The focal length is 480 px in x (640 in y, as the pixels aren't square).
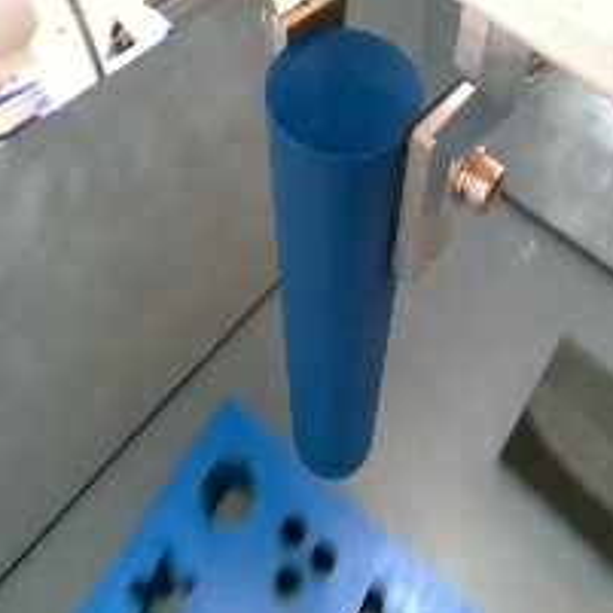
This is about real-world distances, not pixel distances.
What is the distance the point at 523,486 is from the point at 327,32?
374 mm

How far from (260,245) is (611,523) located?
358mm

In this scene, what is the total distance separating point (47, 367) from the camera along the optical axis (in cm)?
39.7

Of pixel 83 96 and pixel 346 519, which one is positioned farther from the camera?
pixel 83 96

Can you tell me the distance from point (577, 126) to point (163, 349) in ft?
1.56

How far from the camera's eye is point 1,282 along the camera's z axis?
14.89 inches

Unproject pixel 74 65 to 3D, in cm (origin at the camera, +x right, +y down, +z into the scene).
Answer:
(-25.3, -19.8, 52.6)

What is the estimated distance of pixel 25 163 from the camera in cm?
38.6

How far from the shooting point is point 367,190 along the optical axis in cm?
12.0

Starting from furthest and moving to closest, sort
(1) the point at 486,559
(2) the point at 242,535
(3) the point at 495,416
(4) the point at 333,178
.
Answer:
(3) the point at 495,416, (1) the point at 486,559, (2) the point at 242,535, (4) the point at 333,178

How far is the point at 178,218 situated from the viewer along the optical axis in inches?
17.71

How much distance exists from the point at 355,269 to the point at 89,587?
35.4 cm

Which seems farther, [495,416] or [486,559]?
[495,416]

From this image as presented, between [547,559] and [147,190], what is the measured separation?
415mm

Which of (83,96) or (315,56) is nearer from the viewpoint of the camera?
(315,56)

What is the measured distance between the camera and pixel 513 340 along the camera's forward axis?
476 millimetres

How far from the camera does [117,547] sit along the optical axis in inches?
15.69

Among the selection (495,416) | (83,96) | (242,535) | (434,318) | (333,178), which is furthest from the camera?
(434,318)

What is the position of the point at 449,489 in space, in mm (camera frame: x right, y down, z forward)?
(124, 119, 410)

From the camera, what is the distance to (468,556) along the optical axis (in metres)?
0.38

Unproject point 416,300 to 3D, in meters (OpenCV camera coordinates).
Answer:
(0.117, -0.005, 0.503)

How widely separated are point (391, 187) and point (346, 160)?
0.71 inches

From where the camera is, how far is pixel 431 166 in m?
0.11
